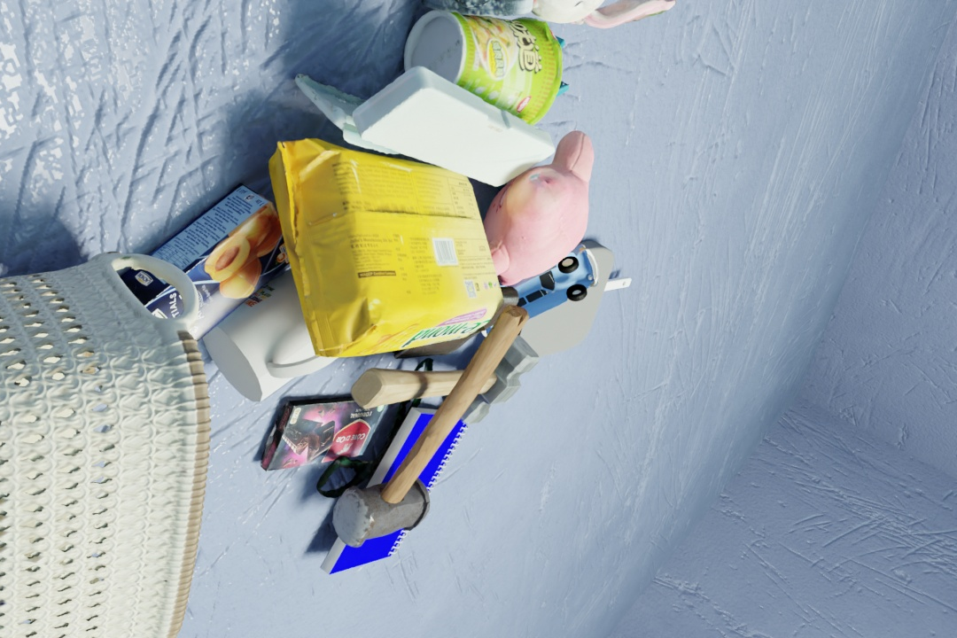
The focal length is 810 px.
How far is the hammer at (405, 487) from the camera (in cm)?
79.9
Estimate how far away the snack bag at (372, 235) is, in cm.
65.4
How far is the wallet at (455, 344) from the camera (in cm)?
86.6
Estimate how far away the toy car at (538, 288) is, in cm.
93.4
